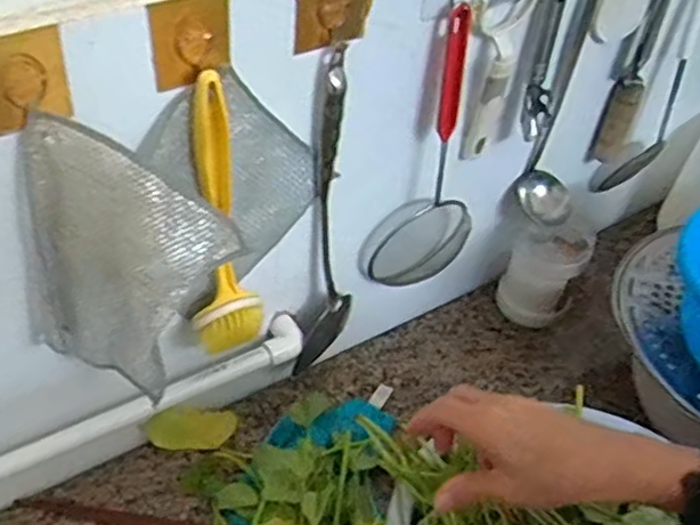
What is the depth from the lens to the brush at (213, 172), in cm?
58.6
